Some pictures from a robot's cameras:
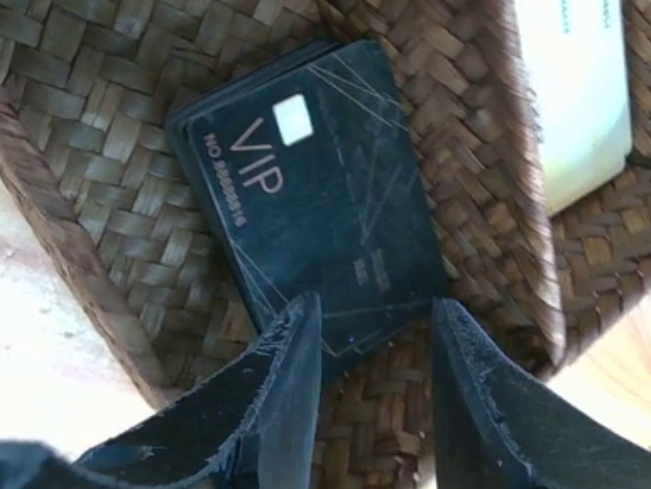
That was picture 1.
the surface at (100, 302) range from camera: 12.2 cm.
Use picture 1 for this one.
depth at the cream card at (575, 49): 22.4 cm.
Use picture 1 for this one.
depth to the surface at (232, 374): 10.1 cm.
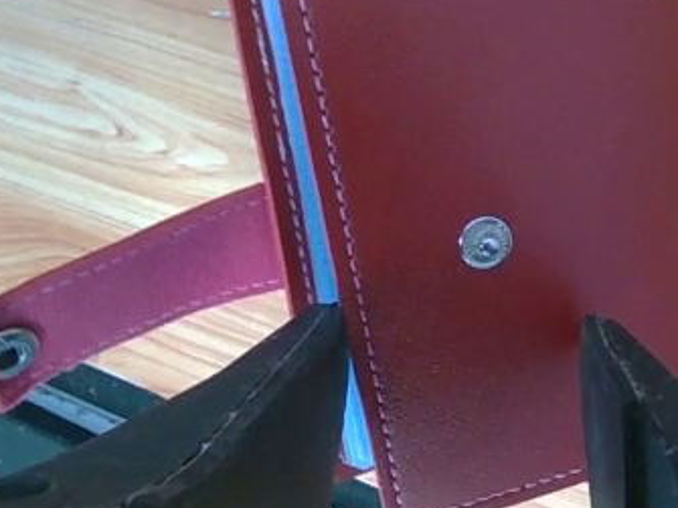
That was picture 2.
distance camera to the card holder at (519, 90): 13.6 cm.
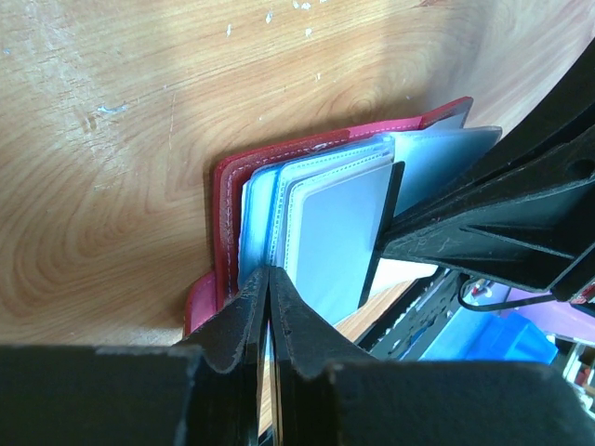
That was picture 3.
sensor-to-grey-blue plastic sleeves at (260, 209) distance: 12.7 cm.
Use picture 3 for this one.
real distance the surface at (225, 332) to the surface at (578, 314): 85.7 cm.
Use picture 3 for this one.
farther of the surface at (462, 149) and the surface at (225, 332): The surface at (462, 149).
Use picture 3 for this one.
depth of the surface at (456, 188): 17.7 cm.
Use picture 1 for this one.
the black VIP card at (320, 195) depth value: 19.5 cm.
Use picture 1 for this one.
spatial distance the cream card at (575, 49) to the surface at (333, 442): 14.1 cm.
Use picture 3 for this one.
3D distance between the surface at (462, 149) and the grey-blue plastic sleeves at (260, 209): 11.2 cm.
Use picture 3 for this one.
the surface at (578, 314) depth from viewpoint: 75.0 cm.
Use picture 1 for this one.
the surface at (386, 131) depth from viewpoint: 19.9 cm.
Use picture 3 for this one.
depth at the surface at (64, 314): 10.1 cm.
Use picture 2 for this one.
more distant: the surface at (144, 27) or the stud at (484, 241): The surface at (144, 27).
